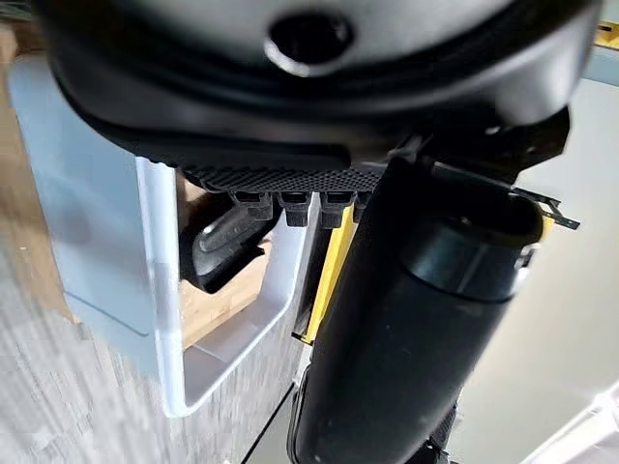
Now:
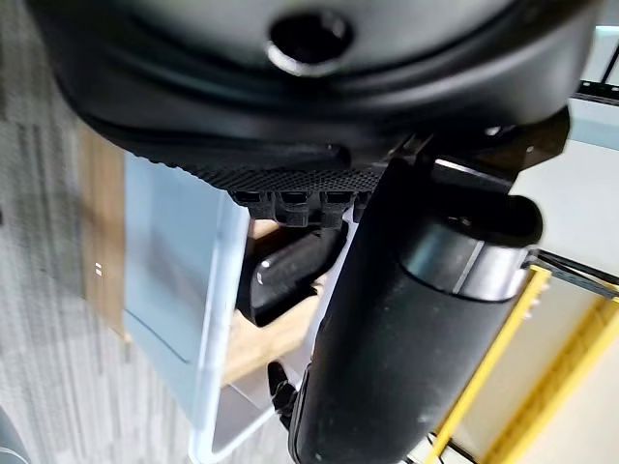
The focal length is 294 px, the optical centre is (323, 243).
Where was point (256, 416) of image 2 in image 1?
[225, 368]
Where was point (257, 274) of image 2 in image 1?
[199, 242]
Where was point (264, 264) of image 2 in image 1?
[205, 231]
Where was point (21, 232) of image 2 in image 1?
out of view
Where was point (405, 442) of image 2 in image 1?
on the gripper
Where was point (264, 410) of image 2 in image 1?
[232, 360]
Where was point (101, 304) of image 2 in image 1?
[38, 289]
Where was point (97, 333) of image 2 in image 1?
[42, 317]
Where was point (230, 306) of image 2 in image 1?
[176, 280]
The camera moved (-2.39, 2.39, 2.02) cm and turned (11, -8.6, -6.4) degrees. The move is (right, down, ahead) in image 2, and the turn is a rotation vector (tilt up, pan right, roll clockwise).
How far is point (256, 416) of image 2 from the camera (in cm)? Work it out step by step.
Match in image 1: (225, 368)
Lens distortion: small
Without the rotation = (225, 368) rotated by (-11, 8.6, 6.4) degrees = (248, 423)
Parallax in x = 248 - 256 = -8 px, too small to triangulate
Depth by eye: about 54.9 cm
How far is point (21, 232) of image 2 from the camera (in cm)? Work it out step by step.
Match in image 1: out of view, so can't triangulate
Depth by eye: about 53.9 cm
